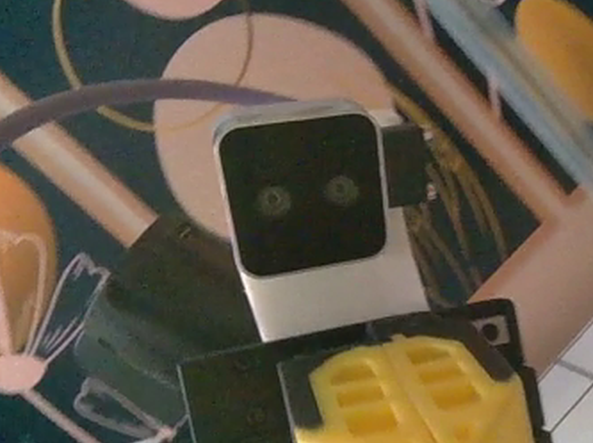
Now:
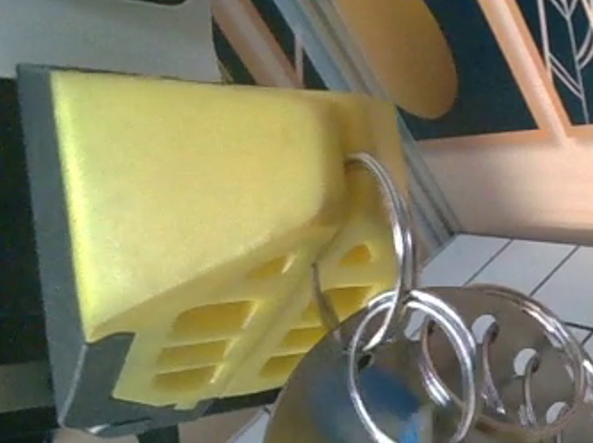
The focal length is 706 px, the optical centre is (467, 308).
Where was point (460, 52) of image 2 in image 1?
out of view
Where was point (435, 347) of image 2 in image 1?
moved
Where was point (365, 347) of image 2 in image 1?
moved
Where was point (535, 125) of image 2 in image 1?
out of view
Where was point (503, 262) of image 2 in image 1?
out of view
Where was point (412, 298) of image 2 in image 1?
moved
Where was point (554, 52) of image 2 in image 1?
out of view
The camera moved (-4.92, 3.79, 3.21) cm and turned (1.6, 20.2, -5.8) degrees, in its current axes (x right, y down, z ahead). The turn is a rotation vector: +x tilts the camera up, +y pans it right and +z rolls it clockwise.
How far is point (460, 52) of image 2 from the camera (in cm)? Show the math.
Same point in image 1: out of view, so can't triangulate
Depth ≈ 65.5 cm
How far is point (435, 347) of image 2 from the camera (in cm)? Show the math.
Same point in image 1: it moved, so can't triangulate
Depth ≈ 10.6 cm
